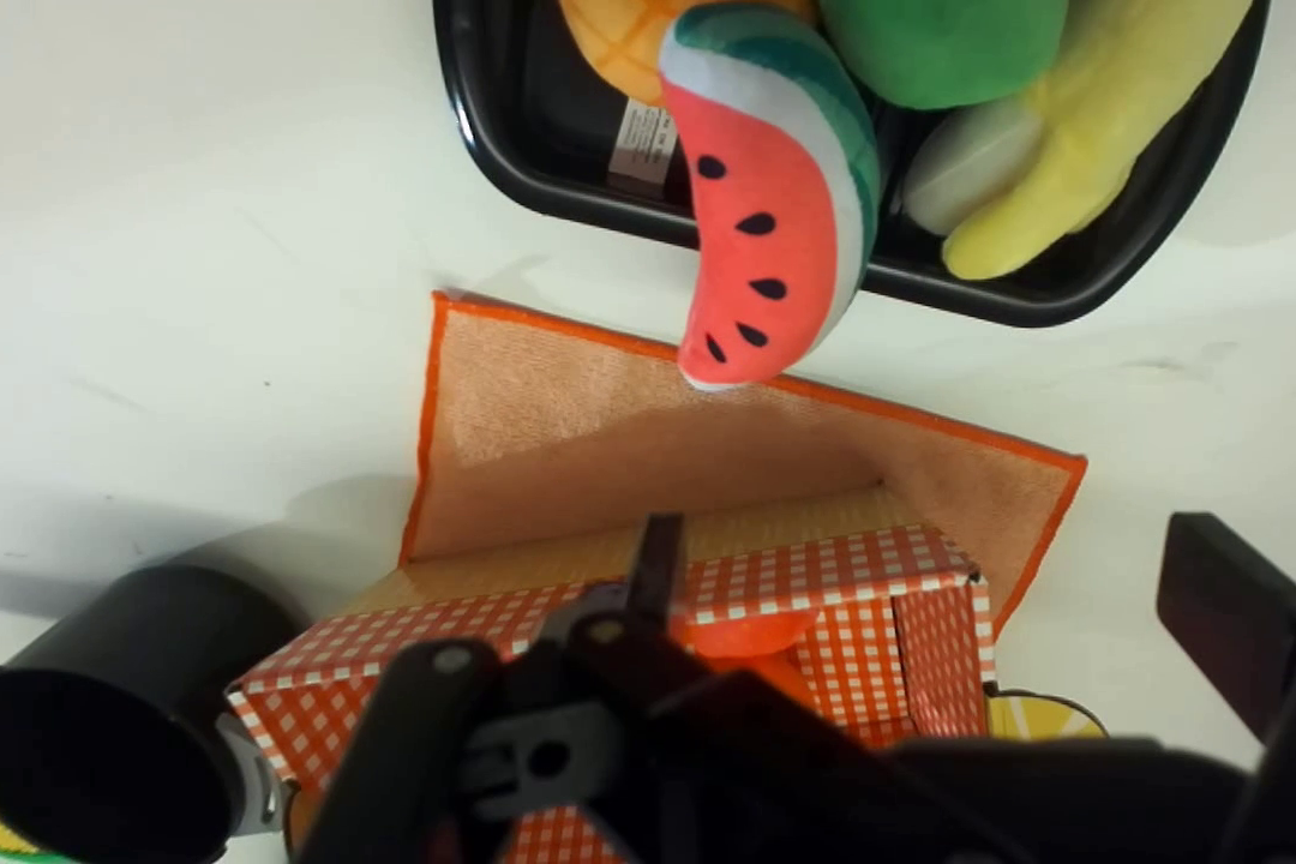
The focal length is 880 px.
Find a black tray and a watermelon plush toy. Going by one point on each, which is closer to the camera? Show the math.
Black tray: pixel (537, 109), depth ≈ 30.7 cm
Watermelon plush toy: pixel (761, 97), depth ≈ 19.5 cm
Compare the depths: 19.5 < 30.7
Answer: watermelon plush toy
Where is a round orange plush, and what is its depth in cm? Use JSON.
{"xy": [623, 37], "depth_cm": 23.9}
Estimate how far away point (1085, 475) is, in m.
0.38
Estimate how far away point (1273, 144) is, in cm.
31.3
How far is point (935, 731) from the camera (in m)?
0.37
